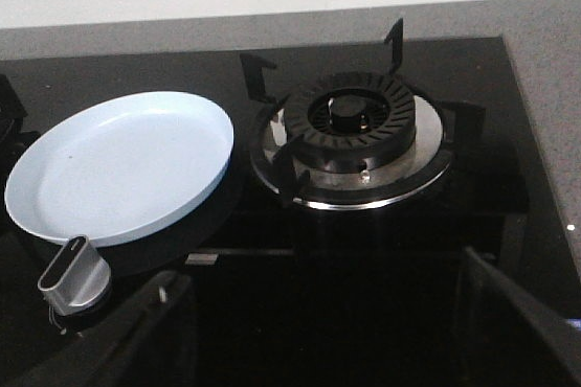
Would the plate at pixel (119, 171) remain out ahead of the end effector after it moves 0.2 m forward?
yes
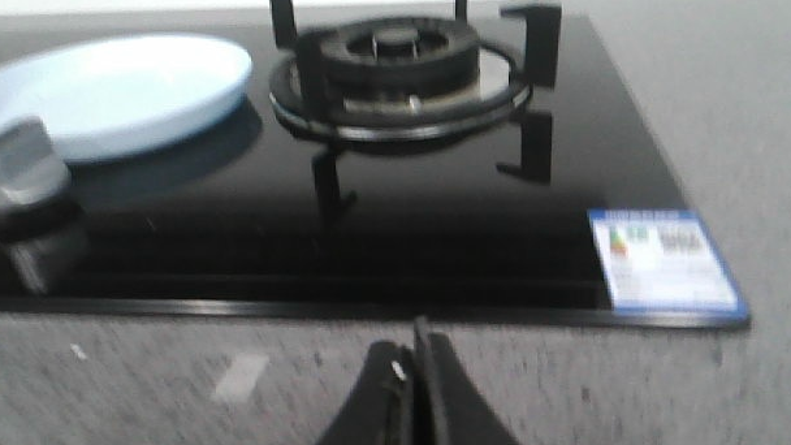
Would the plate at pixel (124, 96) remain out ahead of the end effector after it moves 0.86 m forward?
no
